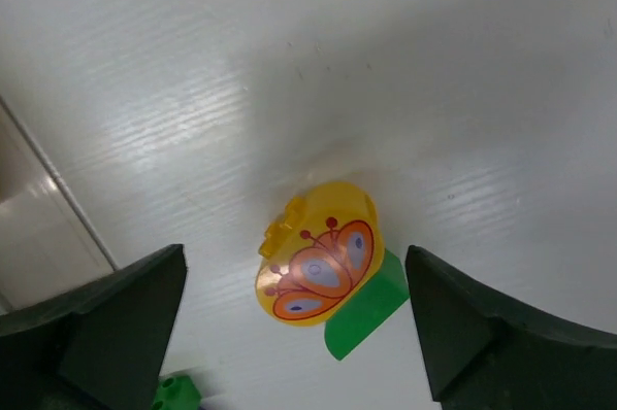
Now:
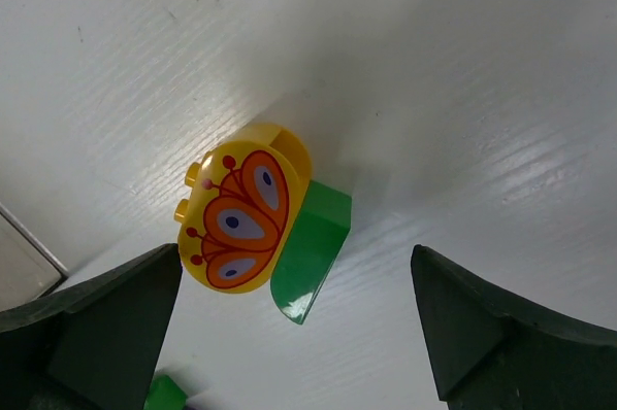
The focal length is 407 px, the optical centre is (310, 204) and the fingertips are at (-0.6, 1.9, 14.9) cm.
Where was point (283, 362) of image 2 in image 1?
[303, 381]
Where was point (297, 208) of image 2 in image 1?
[374, 271]
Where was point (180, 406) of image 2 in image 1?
[196, 406]
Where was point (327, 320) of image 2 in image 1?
[360, 359]
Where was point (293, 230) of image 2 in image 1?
[363, 287]
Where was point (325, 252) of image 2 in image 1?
[383, 309]
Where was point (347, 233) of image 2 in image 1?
[405, 299]
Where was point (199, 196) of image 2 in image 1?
[293, 242]
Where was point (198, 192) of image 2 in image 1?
[294, 239]
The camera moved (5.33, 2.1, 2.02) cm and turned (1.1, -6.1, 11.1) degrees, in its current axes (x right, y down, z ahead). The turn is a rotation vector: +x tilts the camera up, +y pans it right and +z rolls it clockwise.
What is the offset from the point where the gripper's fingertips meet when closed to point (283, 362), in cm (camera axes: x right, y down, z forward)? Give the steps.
In image 1: (303, 381)
Lens distortion: small
With the camera's turn undone = (303, 381) rotated by (-1.1, 6.1, -11.1) degrees = (382, 386)
Parallax in x = 382 - 283 = 99 px
Pixels from centre = 382 - 310 = 72 px
Depth = (focal length * move right - pixels from centre * move ahead) / parallax = (407 * 5.33 - 72 * 2.02) / 99 = (2169.31 - 145.44) / 99 = 2023.87 / 99 = 20.4 cm
Right of the camera = (x - centre x) * depth / focal length = (283 - 310) * 20.4 / 407 = -1.4 cm
Down from the camera = (y - centre y) * depth / focal length = (362 - 204) * 20.4 / 407 = 7.9 cm
From the fingertips = (right, down, depth) - fingertips = (-1.4, 7.9, 20.4) - (-0.6, 1.9, 14.9) = (-0.8, 6.0, 5.5) cm
Between the fingers? no
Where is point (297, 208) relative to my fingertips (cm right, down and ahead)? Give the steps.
In image 1: (374, 271)
Lens distortion: small
With the camera's turn undone = (374, 271) rotated by (-1.1, 6.1, -11.1) degrees = (432, 263)
Parallax in x = 432 - 297 = 135 px
Pixels from centre = 432 - 310 = 122 px
Depth = (focal length * move right - pixels from centre * move ahead) / parallax = (407 * 5.33 - 122 * 2.02) / 135 = (2169.31 - 246.44) / 135 = 1922.87 / 135 = 14.2 cm
Right of the camera = (x - centre x) * depth / focal length = (297 - 310) * 14.2 / 407 = -0.5 cm
Down from the camera = (y - centre y) * depth / focal length = (208 - 204) * 14.2 / 407 = 0.1 cm
From the fingertips = (right, down, depth) - fingertips = (-0.5, 0.1, 14.2) - (-0.6, 1.9, 14.9) = (0.1, -1.8, -0.7) cm
Between the fingers? maybe
